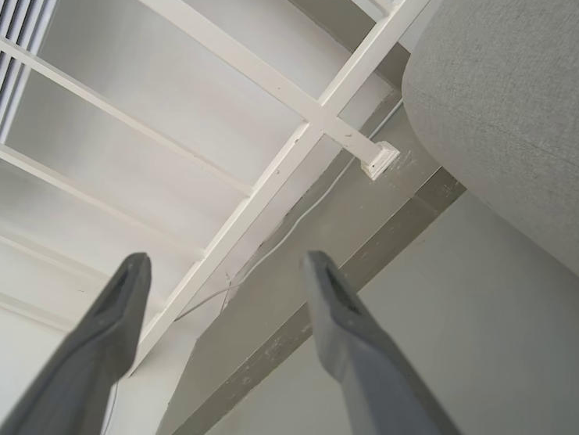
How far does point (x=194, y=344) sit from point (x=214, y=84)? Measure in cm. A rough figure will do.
75 cm
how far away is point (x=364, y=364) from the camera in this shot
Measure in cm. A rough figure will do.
8 cm
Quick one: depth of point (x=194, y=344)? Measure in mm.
1127 mm
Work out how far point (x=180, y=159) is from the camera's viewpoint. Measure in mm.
985 mm
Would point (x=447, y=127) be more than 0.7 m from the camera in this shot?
No
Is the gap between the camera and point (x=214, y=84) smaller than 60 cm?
No
